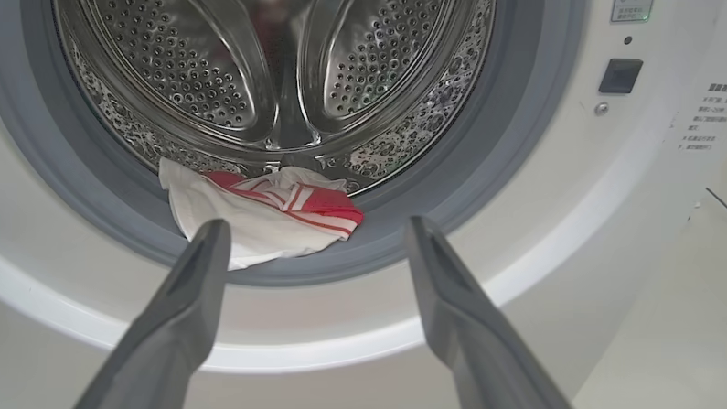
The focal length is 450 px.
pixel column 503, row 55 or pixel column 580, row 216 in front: Pixel column 503, row 55
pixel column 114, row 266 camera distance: 29.8cm
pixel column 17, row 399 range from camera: 34.4cm
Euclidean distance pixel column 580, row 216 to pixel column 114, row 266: 33.9cm
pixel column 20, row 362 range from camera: 31.6cm
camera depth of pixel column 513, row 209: 33.9cm
